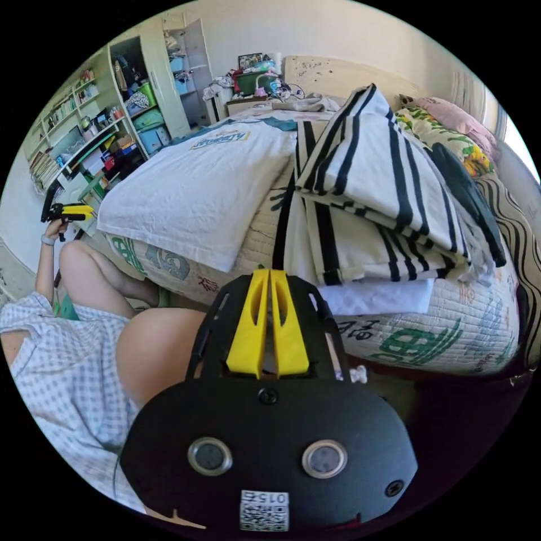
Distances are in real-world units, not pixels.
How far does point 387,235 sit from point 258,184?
0.241 m

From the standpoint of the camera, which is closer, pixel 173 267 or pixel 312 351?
pixel 312 351

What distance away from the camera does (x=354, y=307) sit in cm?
15.0

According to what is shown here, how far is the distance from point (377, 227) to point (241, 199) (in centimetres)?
22.1

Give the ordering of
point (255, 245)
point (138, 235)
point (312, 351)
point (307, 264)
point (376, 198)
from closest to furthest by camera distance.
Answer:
point (312, 351) < point (376, 198) < point (307, 264) < point (255, 245) < point (138, 235)

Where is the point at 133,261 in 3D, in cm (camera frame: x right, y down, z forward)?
(-42.4, -3.6, 37.6)

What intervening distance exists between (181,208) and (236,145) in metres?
0.281

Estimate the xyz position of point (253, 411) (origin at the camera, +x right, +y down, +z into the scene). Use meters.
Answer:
(-0.006, 0.045, 0.039)

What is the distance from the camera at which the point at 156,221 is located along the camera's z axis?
0.297m

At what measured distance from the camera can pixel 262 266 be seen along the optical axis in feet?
0.732

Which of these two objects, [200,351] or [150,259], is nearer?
[200,351]

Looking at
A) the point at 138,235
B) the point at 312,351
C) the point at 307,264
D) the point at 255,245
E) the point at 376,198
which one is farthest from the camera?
the point at 138,235

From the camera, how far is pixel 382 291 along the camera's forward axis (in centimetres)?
14.1

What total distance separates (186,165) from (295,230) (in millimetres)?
435

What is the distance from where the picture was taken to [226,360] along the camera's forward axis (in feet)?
0.197

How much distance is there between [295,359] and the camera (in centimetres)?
6.1

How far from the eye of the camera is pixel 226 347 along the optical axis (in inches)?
2.55

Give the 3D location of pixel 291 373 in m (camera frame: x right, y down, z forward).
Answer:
(0.008, 0.041, 0.057)

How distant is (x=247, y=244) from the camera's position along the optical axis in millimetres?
233

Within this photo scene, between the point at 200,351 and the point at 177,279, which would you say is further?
the point at 177,279

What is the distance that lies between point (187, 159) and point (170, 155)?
0.629 feet

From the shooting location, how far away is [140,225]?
0.310 m
